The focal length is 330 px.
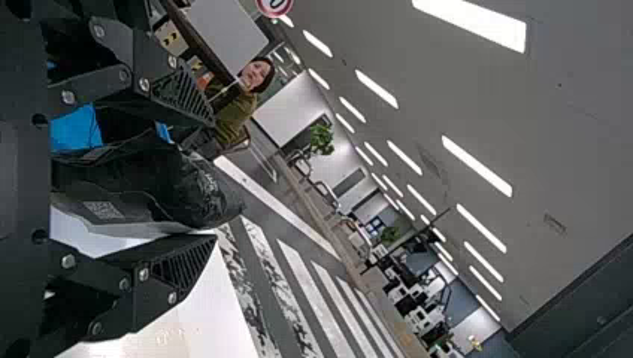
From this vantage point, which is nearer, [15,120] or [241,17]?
[15,120]

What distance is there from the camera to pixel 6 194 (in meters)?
0.09

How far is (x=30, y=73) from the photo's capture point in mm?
94

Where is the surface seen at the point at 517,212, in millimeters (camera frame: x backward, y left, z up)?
(-4486, -2727, -489)

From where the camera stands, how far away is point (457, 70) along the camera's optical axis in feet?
11.30

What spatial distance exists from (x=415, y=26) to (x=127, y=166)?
12.929ft

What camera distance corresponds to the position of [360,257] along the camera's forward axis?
304.10 inches

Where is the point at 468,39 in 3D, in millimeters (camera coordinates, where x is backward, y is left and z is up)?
(-2956, -1345, 1270)

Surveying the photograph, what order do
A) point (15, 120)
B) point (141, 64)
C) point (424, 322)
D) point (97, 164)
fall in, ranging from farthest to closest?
point (424, 322)
point (97, 164)
point (141, 64)
point (15, 120)

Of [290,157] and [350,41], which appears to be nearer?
[350,41]

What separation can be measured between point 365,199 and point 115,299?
8.66 meters

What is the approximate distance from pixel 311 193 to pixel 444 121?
4370 mm

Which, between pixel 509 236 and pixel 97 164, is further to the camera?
pixel 509 236

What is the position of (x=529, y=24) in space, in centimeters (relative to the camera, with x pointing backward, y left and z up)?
(-222.0, -143.6, 105.9)

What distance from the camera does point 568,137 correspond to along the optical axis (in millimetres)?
2681

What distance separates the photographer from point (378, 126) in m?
7.46

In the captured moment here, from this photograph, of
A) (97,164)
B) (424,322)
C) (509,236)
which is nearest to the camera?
(97,164)

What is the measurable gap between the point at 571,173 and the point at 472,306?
280.20 inches

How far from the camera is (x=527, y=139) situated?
3158mm

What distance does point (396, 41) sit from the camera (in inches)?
164.17

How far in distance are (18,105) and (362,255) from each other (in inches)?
315.84

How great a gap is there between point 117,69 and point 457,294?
33.026 ft

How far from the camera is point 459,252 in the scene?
8.30 meters
